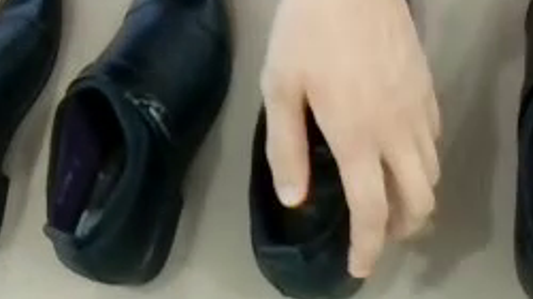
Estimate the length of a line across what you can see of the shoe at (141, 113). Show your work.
Real span ≈ 10.4 cm
Edges: (69, 88), (204, 136)
Span in the image = √((204 - 69)² + (136 - 88)²) = 143 px
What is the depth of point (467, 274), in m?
0.492
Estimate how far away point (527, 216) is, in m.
0.410
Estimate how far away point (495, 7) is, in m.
0.535
